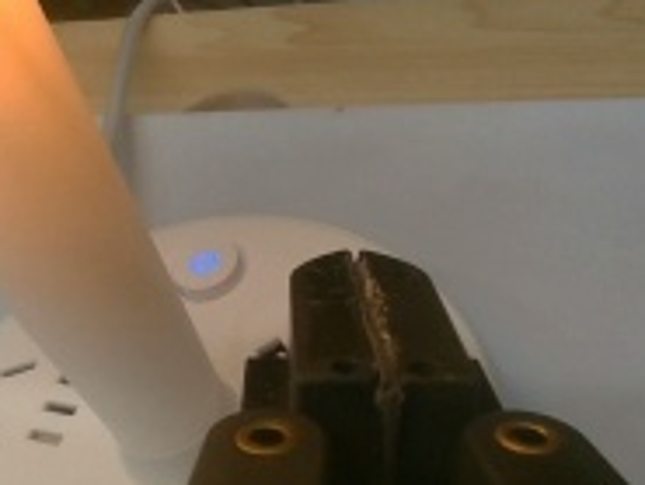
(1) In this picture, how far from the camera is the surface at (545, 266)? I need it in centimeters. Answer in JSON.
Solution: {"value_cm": 19.2}
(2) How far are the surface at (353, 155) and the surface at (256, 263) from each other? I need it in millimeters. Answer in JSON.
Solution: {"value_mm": 77}
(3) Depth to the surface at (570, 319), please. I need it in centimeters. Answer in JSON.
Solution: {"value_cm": 18.1}
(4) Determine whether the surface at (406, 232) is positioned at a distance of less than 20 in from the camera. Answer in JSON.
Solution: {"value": true}
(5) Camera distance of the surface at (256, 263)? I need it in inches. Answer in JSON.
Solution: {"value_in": 6.6}
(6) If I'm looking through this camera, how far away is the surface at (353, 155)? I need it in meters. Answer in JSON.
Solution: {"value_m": 0.233}
